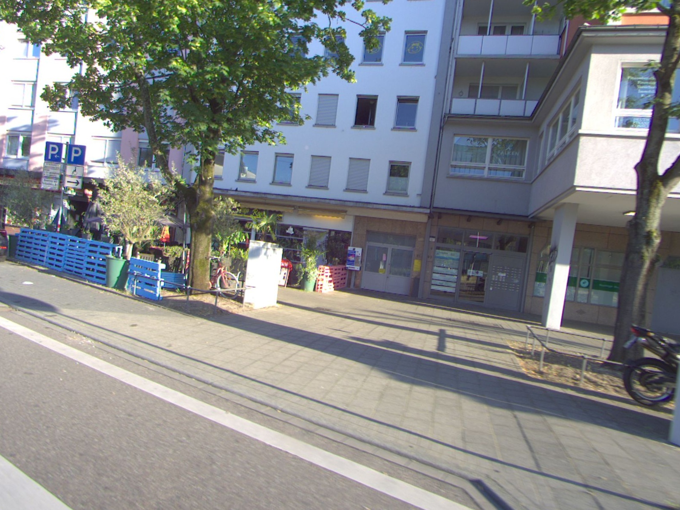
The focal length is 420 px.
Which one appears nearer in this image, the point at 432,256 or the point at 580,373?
the point at 580,373

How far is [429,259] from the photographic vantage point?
19338mm

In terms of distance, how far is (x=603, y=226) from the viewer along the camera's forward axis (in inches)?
690

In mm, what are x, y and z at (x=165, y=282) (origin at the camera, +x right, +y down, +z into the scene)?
(-4559, 695, 10881)

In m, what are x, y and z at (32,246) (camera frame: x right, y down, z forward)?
(-9.79, -0.25, 13.18)

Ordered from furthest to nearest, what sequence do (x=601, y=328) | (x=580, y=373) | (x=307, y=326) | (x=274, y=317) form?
(x=601, y=328), (x=274, y=317), (x=307, y=326), (x=580, y=373)

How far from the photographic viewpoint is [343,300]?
15.1m

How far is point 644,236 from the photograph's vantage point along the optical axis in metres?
7.87

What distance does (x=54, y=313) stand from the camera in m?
7.20

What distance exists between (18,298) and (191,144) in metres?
4.68

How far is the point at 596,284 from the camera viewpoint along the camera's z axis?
17.6 m

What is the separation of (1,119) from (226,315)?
26872 millimetres

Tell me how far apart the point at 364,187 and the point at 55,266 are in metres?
12.9

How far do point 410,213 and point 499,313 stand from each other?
5561mm

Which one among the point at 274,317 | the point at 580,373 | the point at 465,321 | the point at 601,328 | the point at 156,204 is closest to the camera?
the point at 580,373

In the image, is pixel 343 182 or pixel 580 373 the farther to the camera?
pixel 343 182

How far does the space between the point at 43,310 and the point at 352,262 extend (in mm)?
13708

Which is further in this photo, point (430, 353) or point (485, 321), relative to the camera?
point (485, 321)

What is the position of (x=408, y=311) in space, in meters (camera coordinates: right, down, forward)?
(2.32, 1.84, 14.26)

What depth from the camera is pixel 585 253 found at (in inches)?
729

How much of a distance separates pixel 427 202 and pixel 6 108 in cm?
2625

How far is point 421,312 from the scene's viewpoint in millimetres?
14440

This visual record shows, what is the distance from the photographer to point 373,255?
66.7 feet
